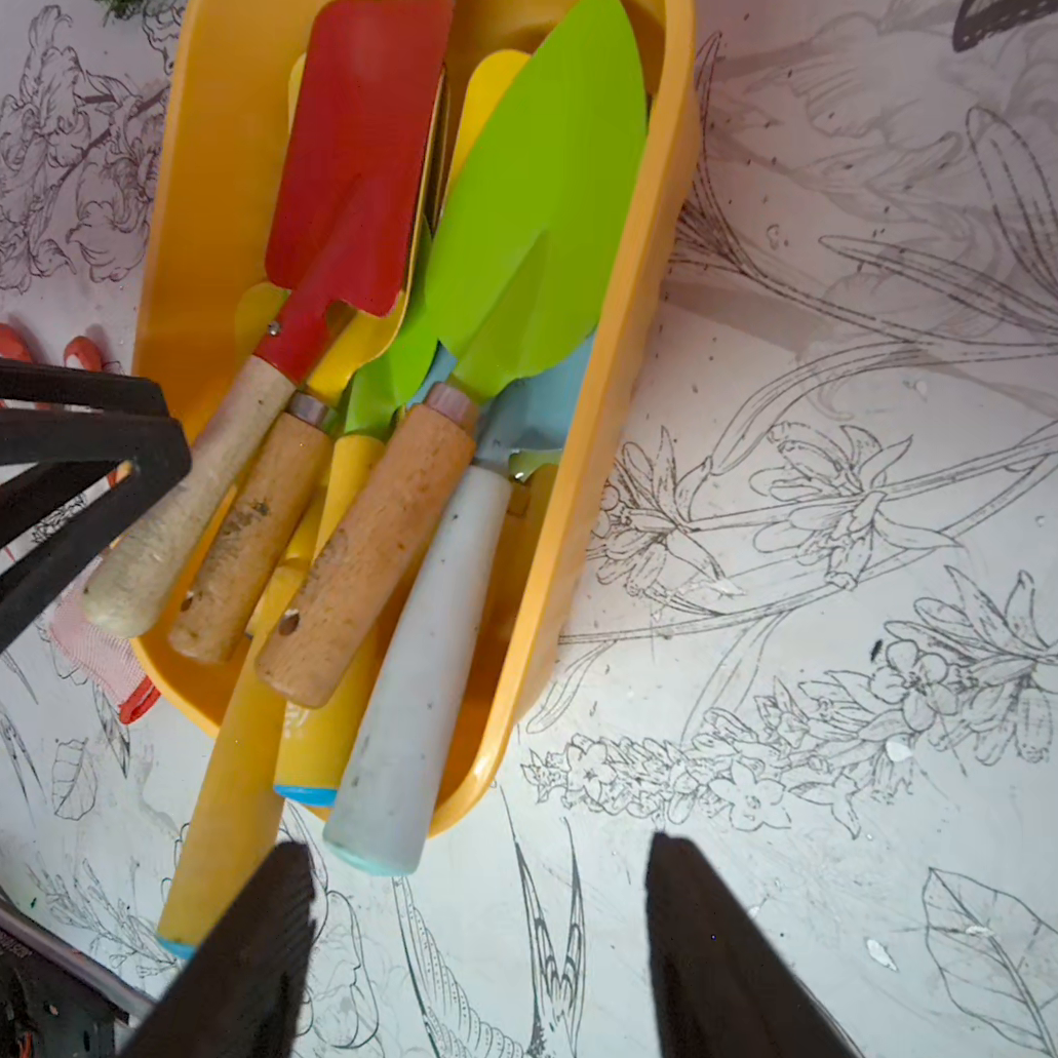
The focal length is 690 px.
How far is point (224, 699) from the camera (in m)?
0.240
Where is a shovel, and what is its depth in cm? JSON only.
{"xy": [527, 240], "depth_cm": 20.2}
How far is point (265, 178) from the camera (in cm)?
24.1
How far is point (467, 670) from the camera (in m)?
0.185
